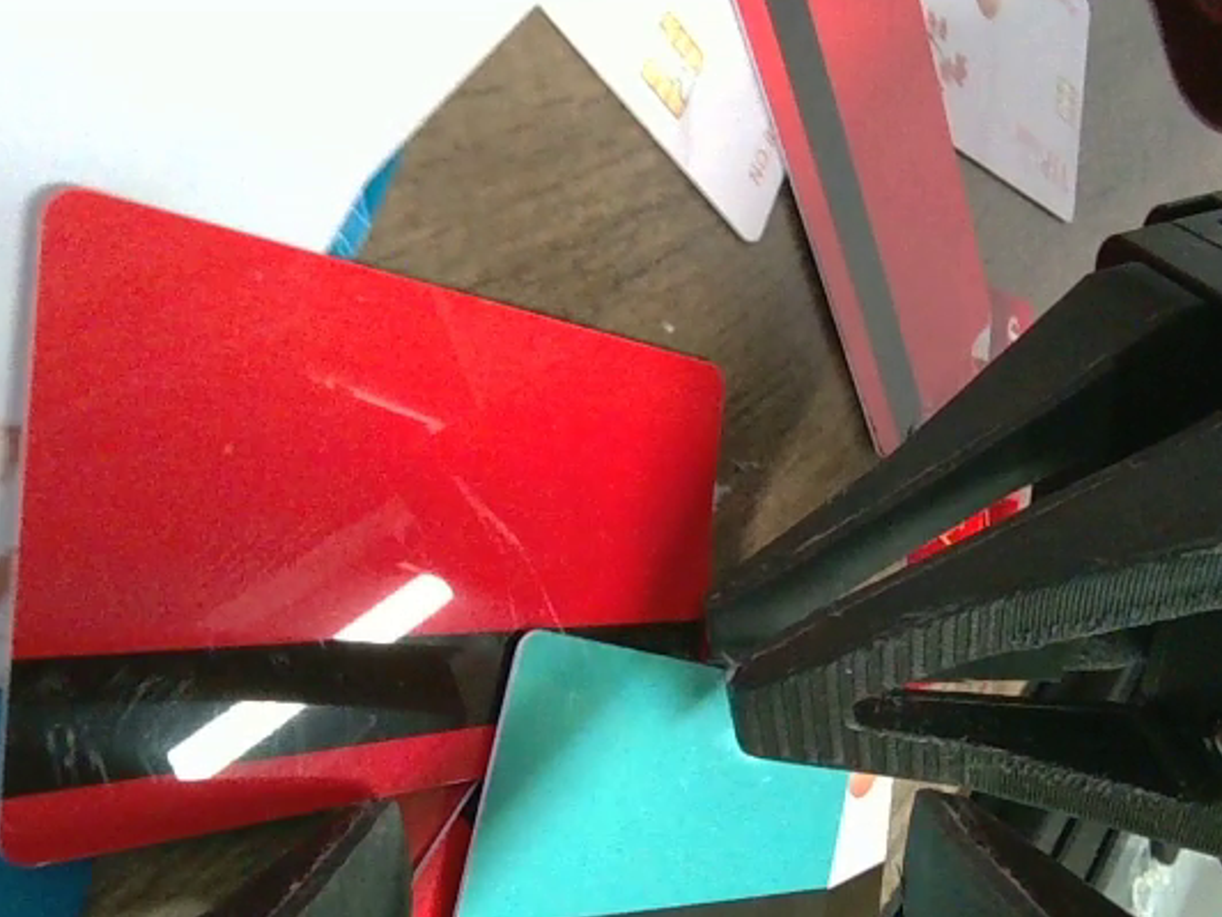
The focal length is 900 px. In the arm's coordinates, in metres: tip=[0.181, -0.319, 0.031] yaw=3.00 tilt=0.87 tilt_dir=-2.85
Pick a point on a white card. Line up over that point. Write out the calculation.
White card: pixel (655, 28)
Spot straight below the gripper: (526, 797)
Gap right in the image ≈ 0.024 m
Gap up in the image ≈ 0.097 m
Image right, in the arm's axes = (cos(yaw), sin(yaw)) = (cos(3.00), sin(3.00)) = (-0.990, 0.141)
Image up, in the arm's axes = (-sin(yaw), cos(yaw)) = (-0.141, -0.990)
Move = gap right × image right + gap up × image up = 0.024 × (-0.990, 0.141) + 0.097 × (-0.141, -0.990) = (-0.037, -0.093) m
Goal = tip + move = (0.181, -0.319) + (-0.037, -0.093) = (0.144, -0.412) m
Length of the move = √((-0.037)² + (-0.093)²) = 0.100 m
Lined up already (within 0.02 m)? 0.100 ≥ 0.02, so no
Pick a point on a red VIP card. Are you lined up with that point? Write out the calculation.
Red VIP card: pixel (318, 476)
Spot straight below the gripper: (526, 797)
Gap right in the image ≈ -0.025 m
Gap up in the image ≈ 0.041 m
Image right, in the arm's axes = (cos(yaw), sin(yaw)) = (cos(3.00), sin(3.00)) = (-0.990, 0.141)
Image up, in the arm's axes = (-sin(yaw), cos(yaw)) = (-0.141, -0.990)
Move = gap right × image right + gap up × image up = -0.025 × (-0.990, 0.141) + 0.041 × (-0.141, -0.990) = (0.019, -0.044) m
Goal = tip + move = (0.181, -0.319) + (0.019, -0.044) = (0.200, -0.363) m
Length of the move = √(0.019² + (-0.044)²) = 0.048 m
Lined up (within 0.02 m)? 0.048 ≥ 0.02, so no
